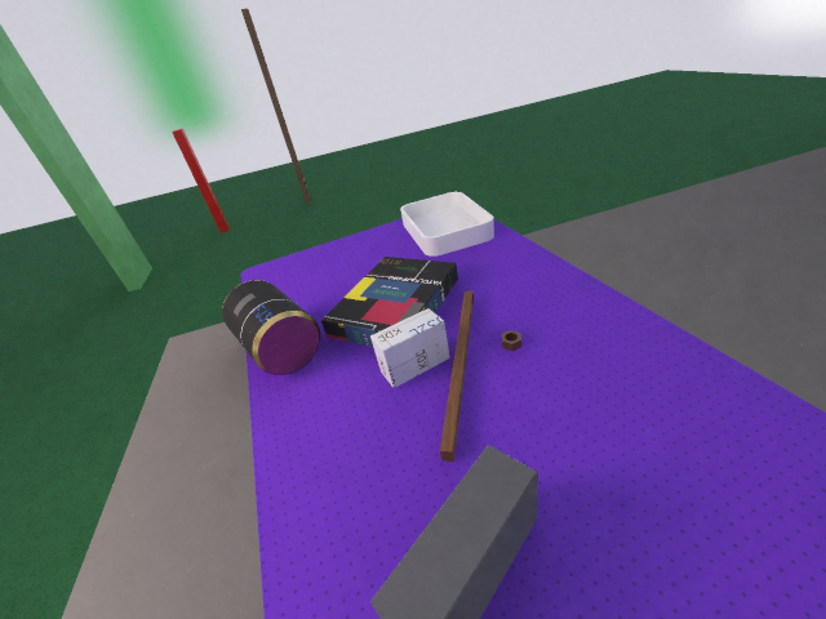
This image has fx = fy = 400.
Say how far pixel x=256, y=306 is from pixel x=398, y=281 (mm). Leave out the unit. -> 171
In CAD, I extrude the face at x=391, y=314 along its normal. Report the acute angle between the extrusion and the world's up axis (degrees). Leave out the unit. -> 0
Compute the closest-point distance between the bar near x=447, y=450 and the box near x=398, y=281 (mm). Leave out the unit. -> 26
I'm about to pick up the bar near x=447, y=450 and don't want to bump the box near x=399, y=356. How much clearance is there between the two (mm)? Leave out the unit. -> 7
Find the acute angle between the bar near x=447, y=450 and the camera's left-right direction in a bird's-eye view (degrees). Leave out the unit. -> 79
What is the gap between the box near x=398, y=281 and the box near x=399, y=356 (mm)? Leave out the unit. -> 6
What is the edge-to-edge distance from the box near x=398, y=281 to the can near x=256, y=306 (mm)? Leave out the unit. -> 13
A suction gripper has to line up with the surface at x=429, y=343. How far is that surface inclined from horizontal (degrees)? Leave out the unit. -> 90
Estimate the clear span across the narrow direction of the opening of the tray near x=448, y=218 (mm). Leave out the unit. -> 106
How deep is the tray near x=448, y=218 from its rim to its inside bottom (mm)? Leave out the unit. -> 26
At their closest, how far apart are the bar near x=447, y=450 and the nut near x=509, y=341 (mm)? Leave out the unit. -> 35
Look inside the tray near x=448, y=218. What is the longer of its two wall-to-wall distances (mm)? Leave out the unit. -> 150
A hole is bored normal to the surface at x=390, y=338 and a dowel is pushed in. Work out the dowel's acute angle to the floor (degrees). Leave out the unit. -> 89
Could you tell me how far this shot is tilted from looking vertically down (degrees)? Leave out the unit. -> 55
